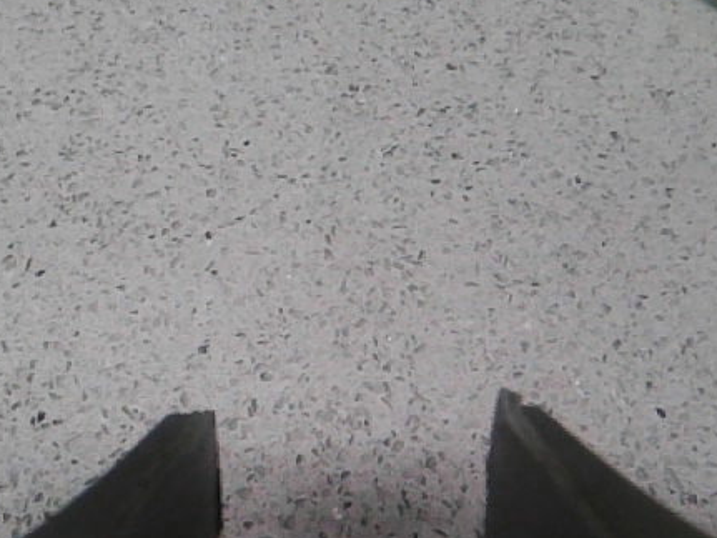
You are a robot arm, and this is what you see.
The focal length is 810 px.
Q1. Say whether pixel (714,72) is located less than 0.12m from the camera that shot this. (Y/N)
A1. N.

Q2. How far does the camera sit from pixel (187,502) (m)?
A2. 0.104m.

